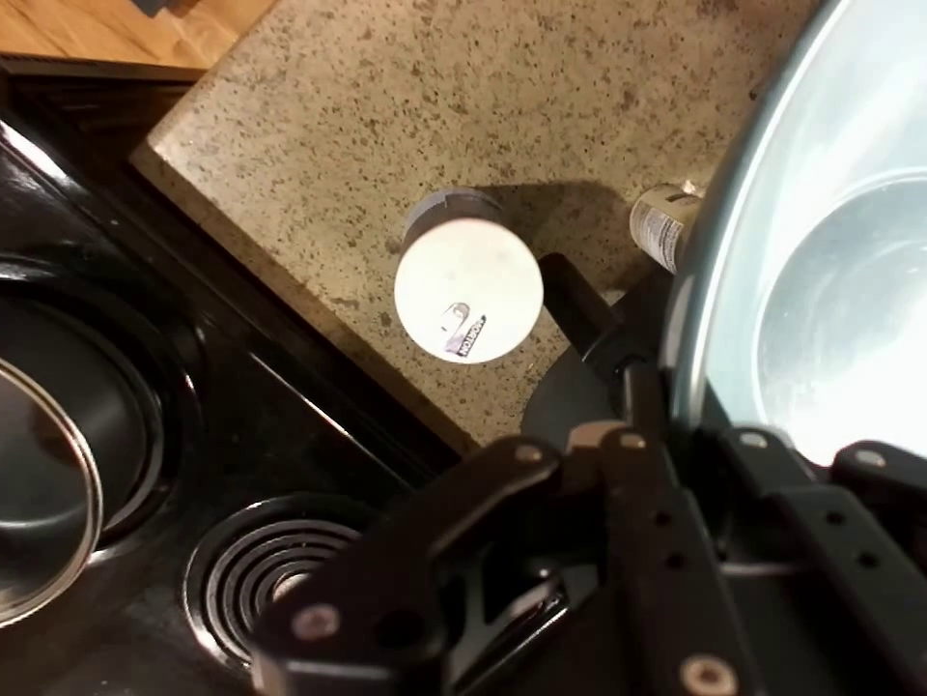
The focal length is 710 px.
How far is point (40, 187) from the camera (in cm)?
43.3
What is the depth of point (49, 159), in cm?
43.0
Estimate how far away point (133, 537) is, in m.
0.52
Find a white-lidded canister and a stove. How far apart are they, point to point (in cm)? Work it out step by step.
White-lidded canister: pixel (466, 274), depth ~ 39.9 cm
Stove: pixel (294, 452), depth ~ 51.2 cm
Difference in the image plane ~ 17.9 cm
Depth difference = 51.2 - 39.9 = 11.3 cm
Total distance = sqrt(difference in the image plane**2 + depth difference**2) = sqrt(17.9**2 + 11.3**2) = 21.2 cm
